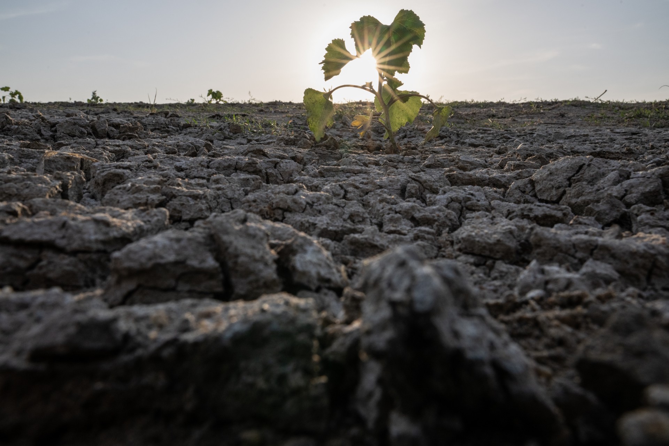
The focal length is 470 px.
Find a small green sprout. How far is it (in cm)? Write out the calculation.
Position in the image: (386, 68)
Opposite edges: (317, 141), (413, 12)
Apparent size = sqrt((413 - 317)**2 + (141 - 12)**2) = 161 px
True size ~ 19.1 cm
Depth = focal length * true size / apparent size = 470 * 19.1 / 161 = 55.8 cm
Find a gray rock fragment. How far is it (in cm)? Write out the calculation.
Position in the image: (441, 356)
Opposite edges: (361, 278), (556, 438)
Apparent size = sqrt((556 - 361)**2 + (438 - 278)**2) = 252 px
True size ~ 10.3 cm
Depth = focal length * true size / apparent size = 470 * 10.3 / 252 = 19.2 cm
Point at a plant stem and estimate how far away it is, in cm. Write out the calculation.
Position in the image: (386, 115)
Opposite edges: (378, 70), (394, 152)
Apparent size = sqrt((394 - 378)**2 + (152 - 70)**2) = 84 px
True size ~ 10.1 cm
Depth = focal length * true size / apparent size = 470 * 10.1 / 84 = 56.5 cm
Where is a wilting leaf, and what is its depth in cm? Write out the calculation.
Position in the image: (389, 39)
Opposite edges: (354, 39), (423, 39)
Apparent size = 423 - 354 = 69 px
True size ~ 8.1 cm
Depth = focal length * true size / apparent size = 470 * 8.1 / 69 = 55.2 cm
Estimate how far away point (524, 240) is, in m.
0.325
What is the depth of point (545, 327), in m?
0.235
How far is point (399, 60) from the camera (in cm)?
56.7
